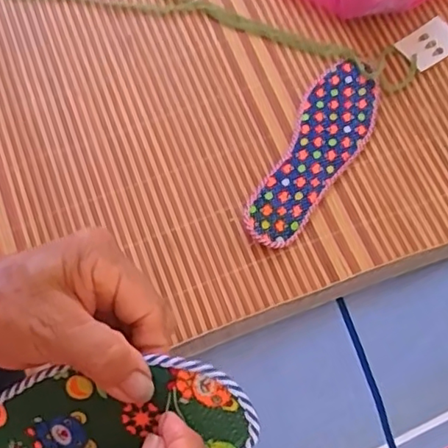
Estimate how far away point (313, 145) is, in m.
0.531
